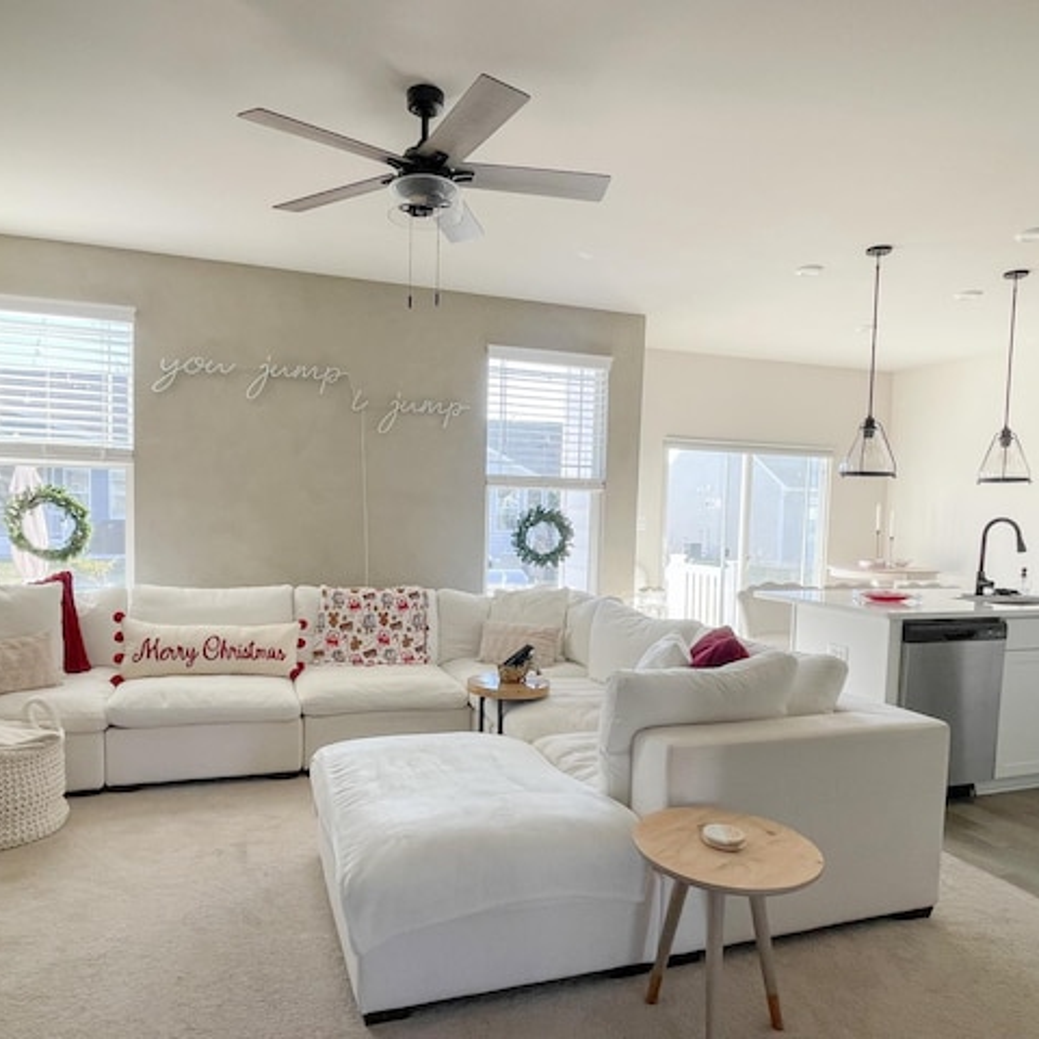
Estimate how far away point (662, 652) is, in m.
2.775
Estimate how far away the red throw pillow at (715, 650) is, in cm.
268.9
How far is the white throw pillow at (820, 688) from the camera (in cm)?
256.6
